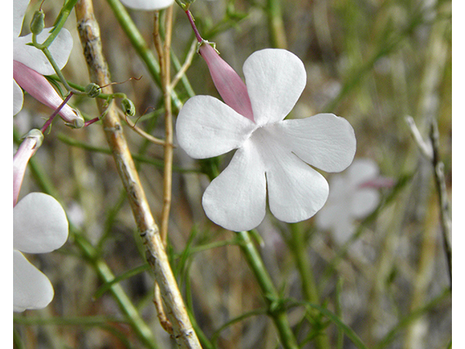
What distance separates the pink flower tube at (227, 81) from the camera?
approx. 7.9 cm

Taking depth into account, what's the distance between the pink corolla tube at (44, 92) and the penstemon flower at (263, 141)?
approx. 2.7 cm

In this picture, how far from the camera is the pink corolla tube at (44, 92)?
approx. 7.4 cm

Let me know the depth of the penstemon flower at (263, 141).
approx. 8.1 cm

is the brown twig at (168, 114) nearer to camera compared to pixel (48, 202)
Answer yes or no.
no

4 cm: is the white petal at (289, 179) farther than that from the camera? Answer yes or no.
yes

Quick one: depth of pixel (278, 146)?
approx. 8.1 cm

